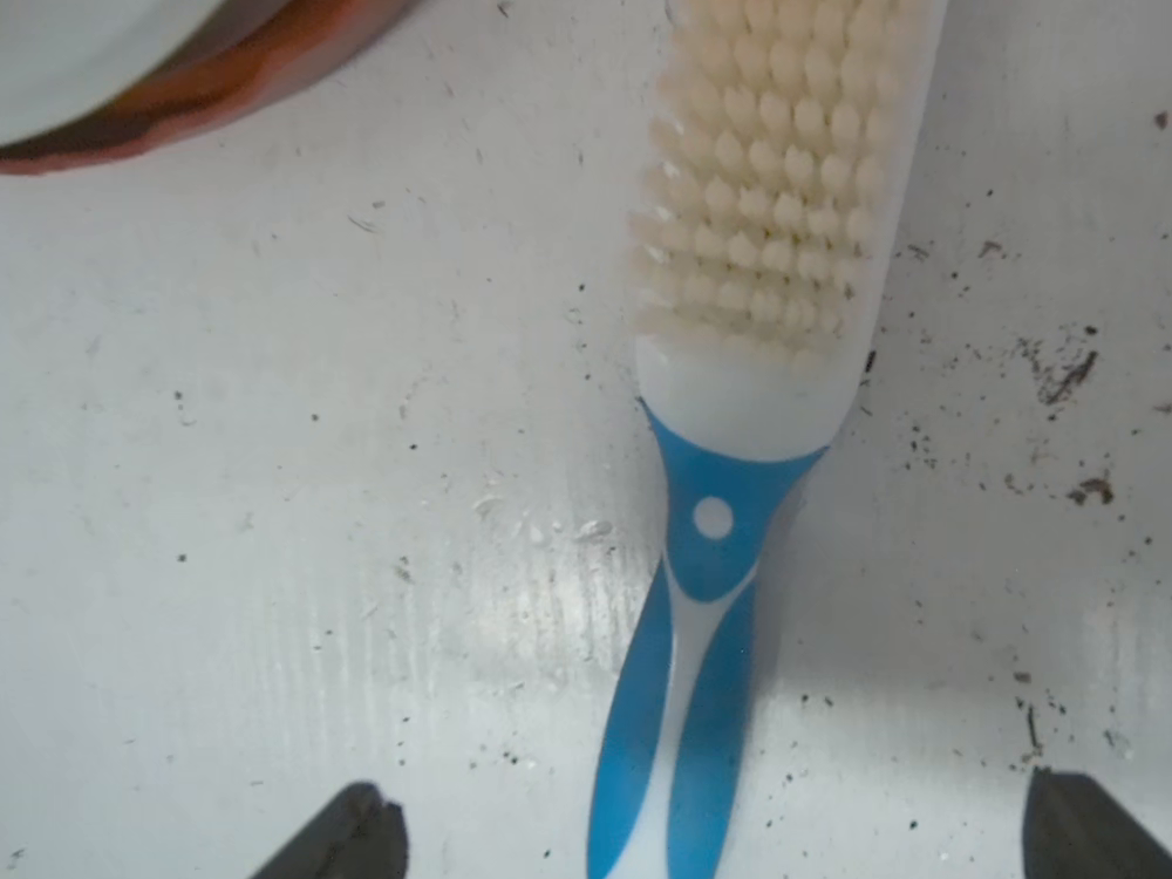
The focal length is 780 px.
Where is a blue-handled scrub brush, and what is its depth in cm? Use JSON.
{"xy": [808, 25], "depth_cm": 10.7}
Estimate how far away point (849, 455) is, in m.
0.125
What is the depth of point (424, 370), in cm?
14.0
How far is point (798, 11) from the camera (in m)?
0.107
